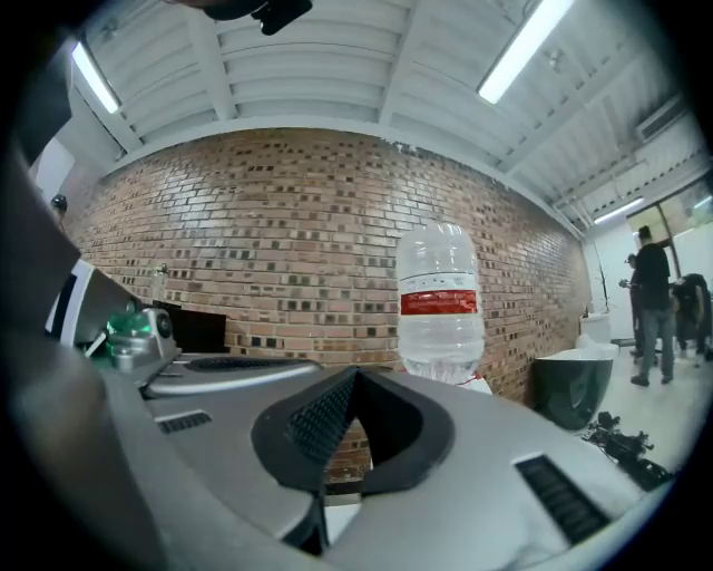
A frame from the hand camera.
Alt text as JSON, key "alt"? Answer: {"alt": "Wide-angle view of a big clear plastic bottle with a red band by a brick wall, with grey and black gripper parts in front"}
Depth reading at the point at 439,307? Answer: Its depth is about 35.6 centimetres.
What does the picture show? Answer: A fisheye view past grey and black gripper parts shows a large clear water bottle with a red label in front of a brick wall, with people standing at the right under a white ceiling.
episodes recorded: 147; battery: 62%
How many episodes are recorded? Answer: 147 episodes have been recorded.
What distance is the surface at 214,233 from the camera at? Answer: It's about 74.5 centimetres away.
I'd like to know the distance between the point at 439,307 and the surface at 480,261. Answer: I'd say 97.1 centimetres.
